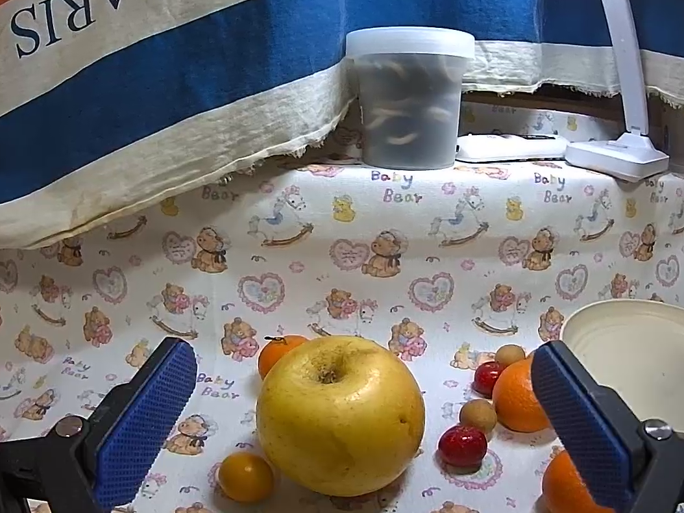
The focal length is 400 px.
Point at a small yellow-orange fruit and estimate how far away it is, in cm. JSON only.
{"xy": [245, 477], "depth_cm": 16.1}
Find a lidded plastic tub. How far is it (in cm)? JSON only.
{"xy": [409, 97], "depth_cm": 27.9}
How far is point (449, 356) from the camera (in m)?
0.299
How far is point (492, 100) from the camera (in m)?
0.397
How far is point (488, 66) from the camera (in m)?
0.316
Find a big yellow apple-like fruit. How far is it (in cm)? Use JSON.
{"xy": [339, 415], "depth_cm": 15.4}
